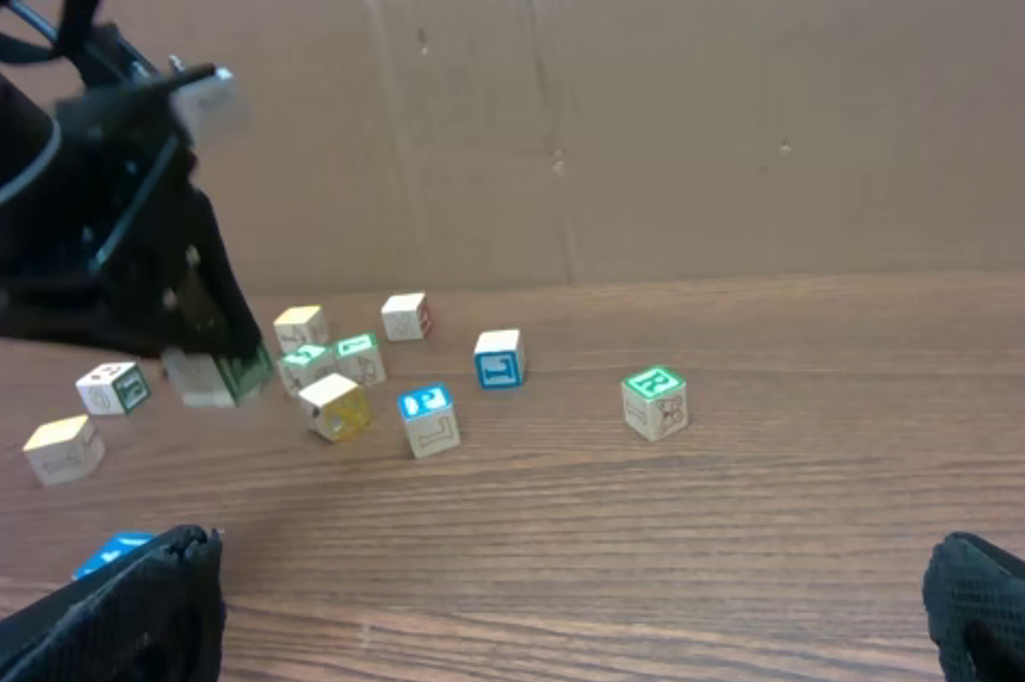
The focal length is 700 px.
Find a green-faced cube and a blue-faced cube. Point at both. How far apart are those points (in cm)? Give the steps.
Green-faced cube: at (654, 389), depth: about 41.6 cm
Blue-faced cube: at (424, 406), depth: about 43.3 cm
Difference across the image: about 14.2 cm
Depth difference = 43.3 - 41.6 = 1.7 cm
Total distance = sqrt(difference across the image^2 + depth difference^2) = sqrt(14.2^2 + 1.7^2) = 14.3 cm
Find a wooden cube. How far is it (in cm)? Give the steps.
Pixel: (65, 449)
Edge pixels: (51, 424), (78, 478)
Size in the image = sqrt((78 - 51)^2 + (478 - 424)^2) = 60 px
Actual size: about 4.0 cm
Depth = focal length * actual size / size in the image = 700 * 4.0 / 60 = 46.7 cm
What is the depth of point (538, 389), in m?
0.494
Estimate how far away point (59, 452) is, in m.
0.450
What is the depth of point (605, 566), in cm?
33.8
